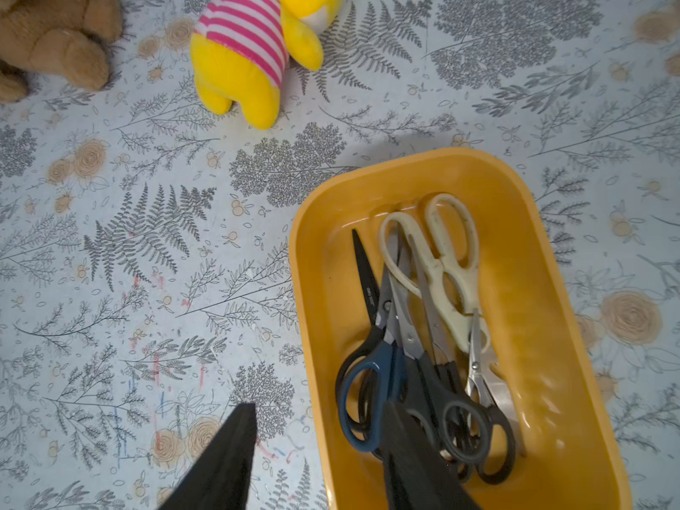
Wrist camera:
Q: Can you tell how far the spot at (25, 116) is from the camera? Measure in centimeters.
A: 31.9
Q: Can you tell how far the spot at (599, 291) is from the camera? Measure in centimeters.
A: 24.3
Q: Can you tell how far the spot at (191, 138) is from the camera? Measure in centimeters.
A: 29.5
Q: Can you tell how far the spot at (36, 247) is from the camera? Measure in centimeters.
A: 29.1
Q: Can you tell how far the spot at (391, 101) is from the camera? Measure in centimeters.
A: 28.3
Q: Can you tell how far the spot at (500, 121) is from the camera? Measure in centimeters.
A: 27.2
